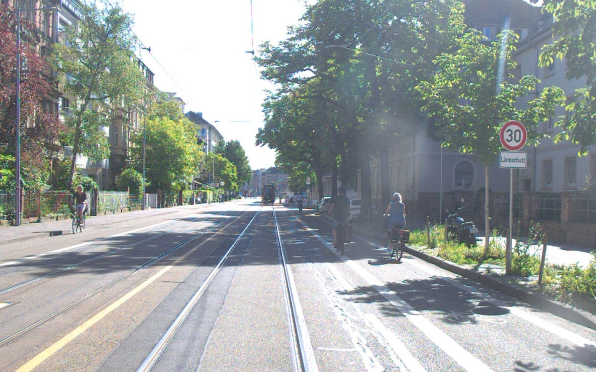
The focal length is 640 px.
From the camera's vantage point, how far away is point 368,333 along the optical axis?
7412 mm

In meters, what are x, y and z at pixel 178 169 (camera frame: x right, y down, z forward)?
(-12.42, -1.61, 66.48)

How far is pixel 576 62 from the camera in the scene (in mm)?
10379

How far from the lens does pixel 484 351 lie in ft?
22.1

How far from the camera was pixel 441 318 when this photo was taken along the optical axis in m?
8.48

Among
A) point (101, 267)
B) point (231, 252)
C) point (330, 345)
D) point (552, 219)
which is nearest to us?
point (330, 345)

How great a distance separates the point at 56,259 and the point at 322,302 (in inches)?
322

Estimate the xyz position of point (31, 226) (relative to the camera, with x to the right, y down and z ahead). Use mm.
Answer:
(-11197, 1637, 26916)

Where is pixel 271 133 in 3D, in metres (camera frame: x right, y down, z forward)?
(-2.61, -4.97, 63.78)

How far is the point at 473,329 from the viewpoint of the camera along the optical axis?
781 centimetres

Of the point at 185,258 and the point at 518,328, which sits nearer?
the point at 518,328

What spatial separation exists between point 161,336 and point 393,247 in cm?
1166

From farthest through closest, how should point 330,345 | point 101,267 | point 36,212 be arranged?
point 36,212 > point 101,267 > point 330,345

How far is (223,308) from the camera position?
28.6 feet

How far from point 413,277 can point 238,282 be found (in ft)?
12.4

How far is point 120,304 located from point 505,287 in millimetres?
6786

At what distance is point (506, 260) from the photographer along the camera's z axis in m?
13.5

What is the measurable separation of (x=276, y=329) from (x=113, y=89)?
126ft

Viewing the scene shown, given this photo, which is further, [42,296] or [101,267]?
[101,267]

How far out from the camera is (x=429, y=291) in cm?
1098

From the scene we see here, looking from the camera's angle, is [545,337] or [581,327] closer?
[545,337]

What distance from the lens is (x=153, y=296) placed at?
31.5 ft

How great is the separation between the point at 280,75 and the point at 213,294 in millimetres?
25322
